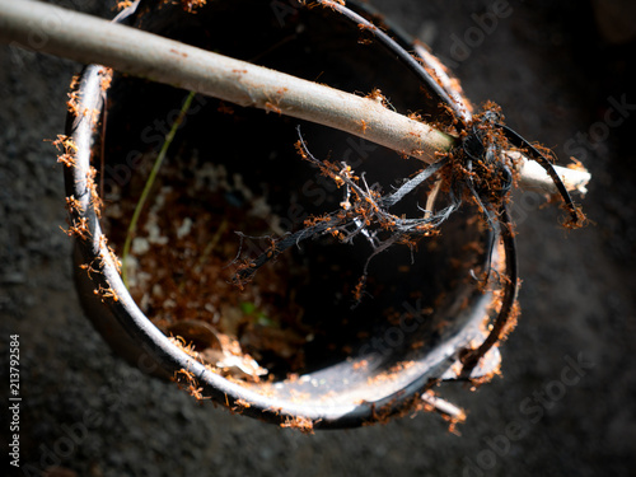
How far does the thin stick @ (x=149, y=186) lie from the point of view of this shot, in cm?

The thin stick @ (x=149, y=186) has a depth from the camera of 40.8 cm.

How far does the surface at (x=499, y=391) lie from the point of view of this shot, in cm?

The surface at (x=499, y=391) has a depth from the camera of 49.5 cm.

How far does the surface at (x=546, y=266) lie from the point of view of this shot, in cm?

The surface at (x=546, y=266) has a depth from the camera of 51.8 cm.

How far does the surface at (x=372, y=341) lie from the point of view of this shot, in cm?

The surface at (x=372, y=341) has a depth from the camera of 37.1 cm.

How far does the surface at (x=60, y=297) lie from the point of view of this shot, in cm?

The surface at (x=60, y=297) has a depth from the camera of 43.3 cm.

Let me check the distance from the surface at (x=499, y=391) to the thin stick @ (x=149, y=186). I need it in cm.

From the surface at (x=499, y=391) to the thin stick @ (x=149, y=186) it is 24.7 cm.

